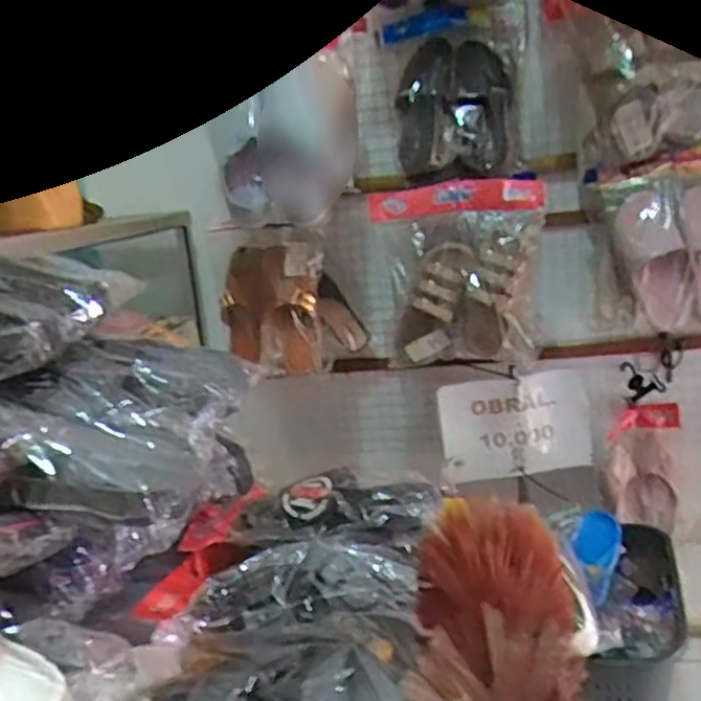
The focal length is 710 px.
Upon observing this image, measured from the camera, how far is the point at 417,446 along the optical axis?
67.24 inches

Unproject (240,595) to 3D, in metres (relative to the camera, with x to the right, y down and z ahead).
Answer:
(-0.111, 0.247, 0.709)

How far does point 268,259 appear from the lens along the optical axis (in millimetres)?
1349

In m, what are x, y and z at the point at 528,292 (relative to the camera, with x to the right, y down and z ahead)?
(0.324, -0.105, 1.281)

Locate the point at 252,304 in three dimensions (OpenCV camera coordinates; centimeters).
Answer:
(-19.1, -8.9, 137.8)

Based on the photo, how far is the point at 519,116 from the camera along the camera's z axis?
1500mm

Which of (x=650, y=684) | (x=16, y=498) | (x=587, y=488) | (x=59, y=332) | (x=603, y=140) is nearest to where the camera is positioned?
(x=16, y=498)

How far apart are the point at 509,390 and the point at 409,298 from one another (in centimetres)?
29.9

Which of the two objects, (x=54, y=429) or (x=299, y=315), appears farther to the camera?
(x=299, y=315)

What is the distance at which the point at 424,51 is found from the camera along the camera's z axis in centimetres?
143.0

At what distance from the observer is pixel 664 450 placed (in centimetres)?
151.5

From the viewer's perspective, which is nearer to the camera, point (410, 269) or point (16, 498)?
point (16, 498)

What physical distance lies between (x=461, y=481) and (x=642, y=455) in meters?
0.402

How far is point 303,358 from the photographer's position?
4.508 feet

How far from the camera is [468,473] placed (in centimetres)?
152.0

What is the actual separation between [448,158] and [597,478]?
744 mm

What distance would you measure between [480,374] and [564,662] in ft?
3.364

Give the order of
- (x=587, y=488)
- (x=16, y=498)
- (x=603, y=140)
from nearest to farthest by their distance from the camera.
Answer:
(x=16, y=498)
(x=603, y=140)
(x=587, y=488)

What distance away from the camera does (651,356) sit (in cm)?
150.4

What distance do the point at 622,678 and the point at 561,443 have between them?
1.646 feet

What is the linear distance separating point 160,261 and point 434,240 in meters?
0.624

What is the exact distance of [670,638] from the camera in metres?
1.095

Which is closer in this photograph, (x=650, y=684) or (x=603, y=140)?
(x=650, y=684)
